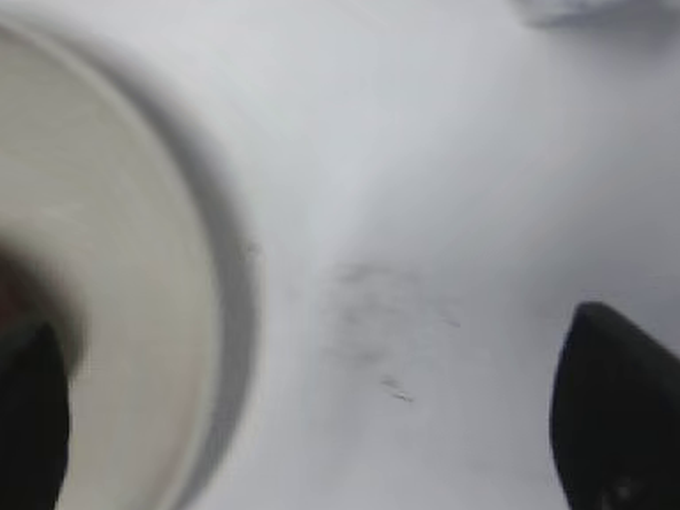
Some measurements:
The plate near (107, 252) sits 26.6 centimeters from the camera.
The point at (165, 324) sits 27.4 centimeters from the camera.
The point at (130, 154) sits 26.3 centimeters from the camera.
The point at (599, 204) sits 25.5 centimeters from the camera.
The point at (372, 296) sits 27.1 centimeters from the camera.
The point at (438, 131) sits 25.5 centimeters from the camera.
